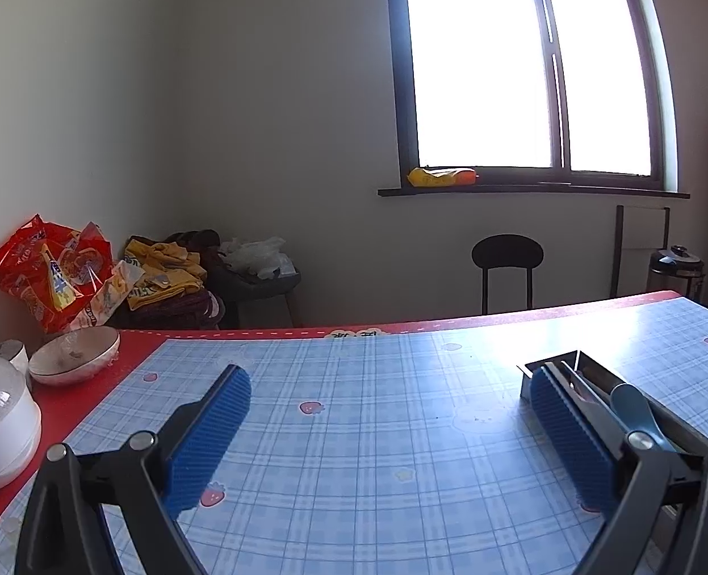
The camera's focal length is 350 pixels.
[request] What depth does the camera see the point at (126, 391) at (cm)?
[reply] ~41.7 cm
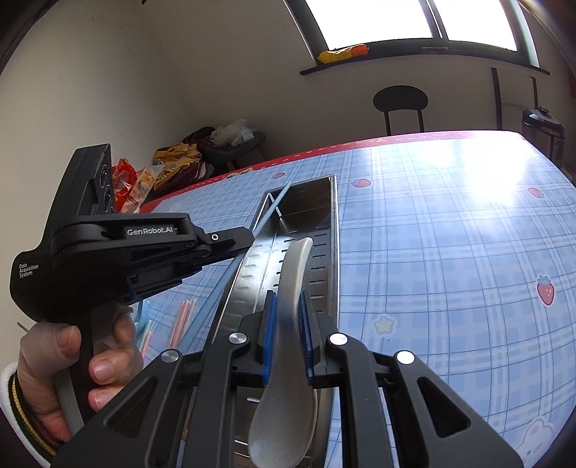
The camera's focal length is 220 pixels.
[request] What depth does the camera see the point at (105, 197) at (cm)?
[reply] ~12.1 cm
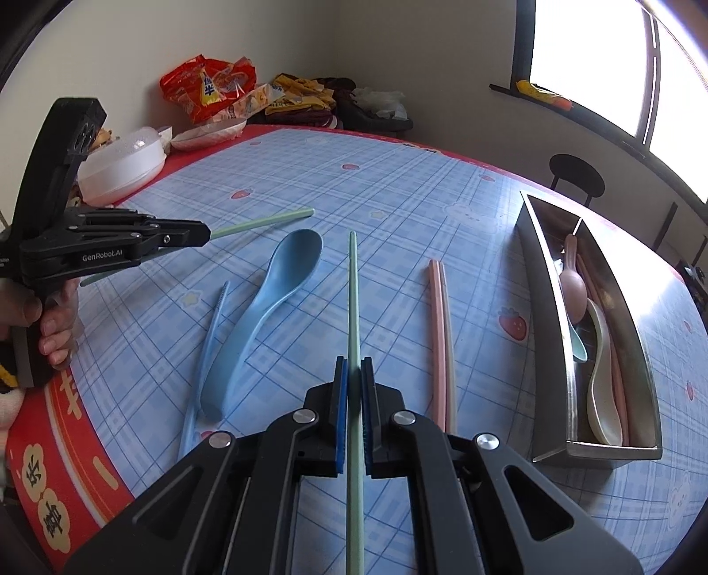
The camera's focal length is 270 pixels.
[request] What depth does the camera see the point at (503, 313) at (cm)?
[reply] ~18.1 cm
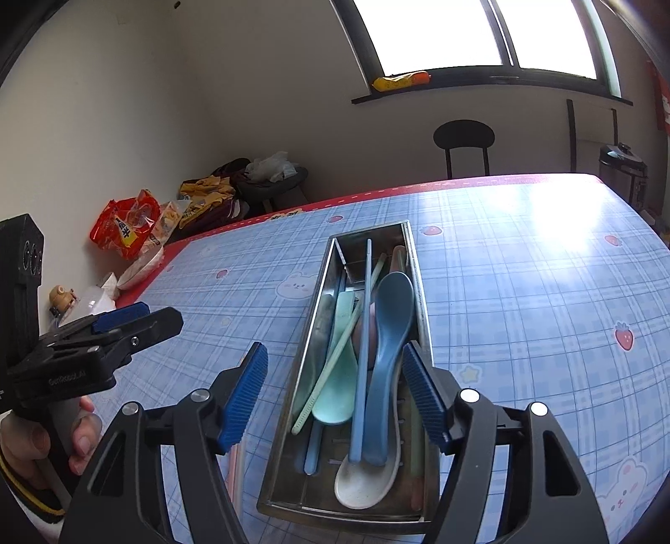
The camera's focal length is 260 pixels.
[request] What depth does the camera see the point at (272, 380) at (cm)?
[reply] ~22.2 cm
